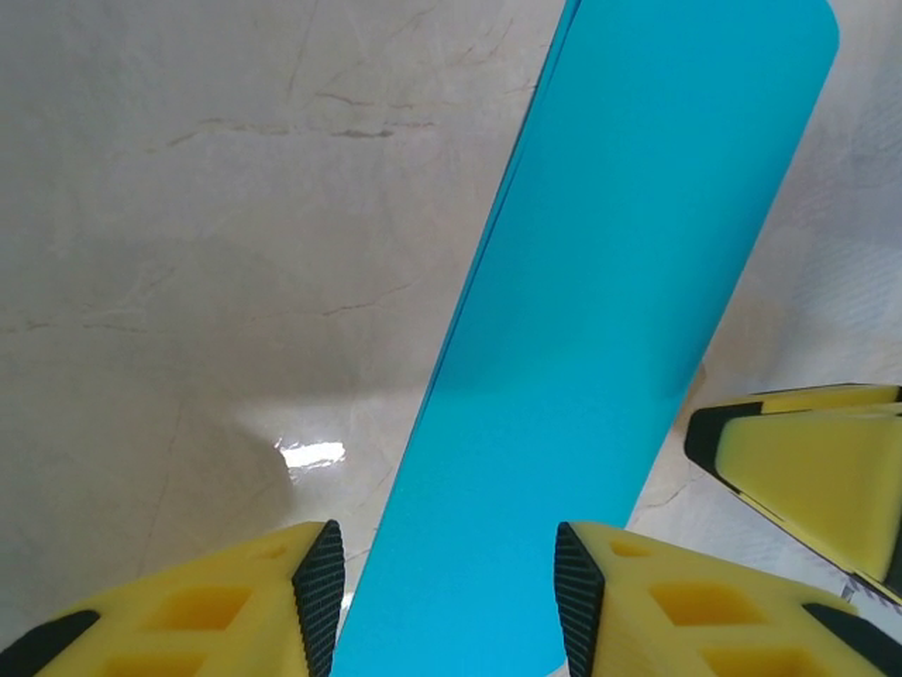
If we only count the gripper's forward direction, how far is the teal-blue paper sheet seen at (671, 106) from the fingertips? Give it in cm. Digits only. 6.7
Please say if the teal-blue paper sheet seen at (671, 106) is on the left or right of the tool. right
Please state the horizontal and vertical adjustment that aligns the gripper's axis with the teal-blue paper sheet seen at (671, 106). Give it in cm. right by 5.1, up by 6.5
